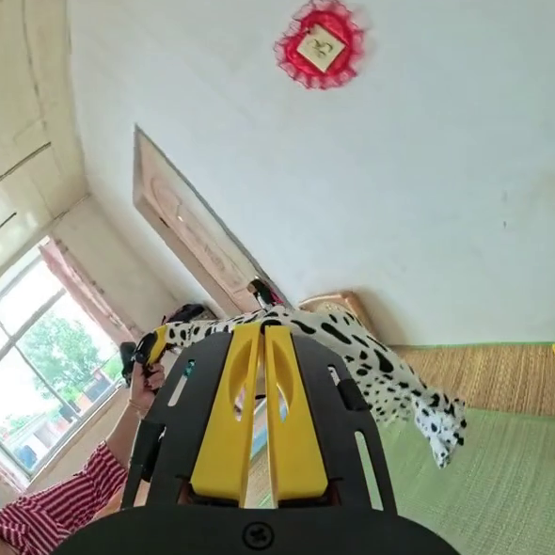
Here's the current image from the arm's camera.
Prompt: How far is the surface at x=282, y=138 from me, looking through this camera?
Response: 0.812 m or so.

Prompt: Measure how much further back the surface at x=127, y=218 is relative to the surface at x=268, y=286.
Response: My estimate is 0.713 m.

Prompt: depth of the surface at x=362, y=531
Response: I'd say 0.036 m.

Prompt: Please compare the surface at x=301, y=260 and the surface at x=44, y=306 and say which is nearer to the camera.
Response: Looks like the surface at x=301, y=260.

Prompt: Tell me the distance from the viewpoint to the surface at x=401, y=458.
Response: It's about 0.554 m away.

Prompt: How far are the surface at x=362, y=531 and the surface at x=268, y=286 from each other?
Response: It's about 1.420 m.

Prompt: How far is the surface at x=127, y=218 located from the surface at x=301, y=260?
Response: approx 1.836 m

